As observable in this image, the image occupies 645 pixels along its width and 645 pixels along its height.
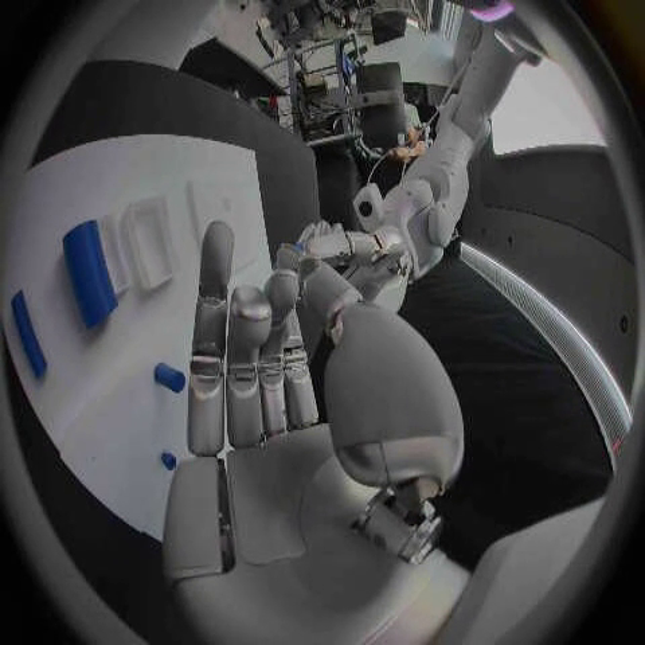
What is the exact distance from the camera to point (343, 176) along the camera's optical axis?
1.151 metres

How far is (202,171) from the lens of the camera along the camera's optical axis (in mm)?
170

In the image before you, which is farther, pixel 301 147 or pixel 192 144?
pixel 301 147

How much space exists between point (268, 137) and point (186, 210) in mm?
257

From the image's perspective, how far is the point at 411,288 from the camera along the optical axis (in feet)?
5.664

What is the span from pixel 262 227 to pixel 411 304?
150.6 cm

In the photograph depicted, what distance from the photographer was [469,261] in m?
2.097

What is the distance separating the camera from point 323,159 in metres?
1.119

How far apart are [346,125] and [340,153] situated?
0.192 m

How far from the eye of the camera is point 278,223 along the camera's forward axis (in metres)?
0.380

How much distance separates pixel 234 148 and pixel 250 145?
0.178 feet

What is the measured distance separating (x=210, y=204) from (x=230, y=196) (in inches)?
1.69

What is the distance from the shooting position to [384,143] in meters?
0.938

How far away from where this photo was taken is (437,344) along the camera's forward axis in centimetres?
106.1

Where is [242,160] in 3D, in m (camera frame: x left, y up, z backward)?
(0.127, 0.213, -0.239)

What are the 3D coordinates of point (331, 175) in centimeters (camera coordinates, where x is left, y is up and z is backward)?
(-8.8, 85.6, -116.0)

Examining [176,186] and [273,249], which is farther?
[273,249]

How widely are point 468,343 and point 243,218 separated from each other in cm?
139.8

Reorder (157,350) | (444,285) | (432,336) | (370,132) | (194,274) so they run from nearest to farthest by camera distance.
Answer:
(157,350) < (194,274) < (370,132) < (432,336) < (444,285)

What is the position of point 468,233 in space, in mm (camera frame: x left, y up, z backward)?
(-2187, 1039, -2003)

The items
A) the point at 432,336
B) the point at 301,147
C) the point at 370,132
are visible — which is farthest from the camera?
the point at 432,336

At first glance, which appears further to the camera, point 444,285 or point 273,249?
point 444,285

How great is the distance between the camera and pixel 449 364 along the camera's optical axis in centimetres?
91.1
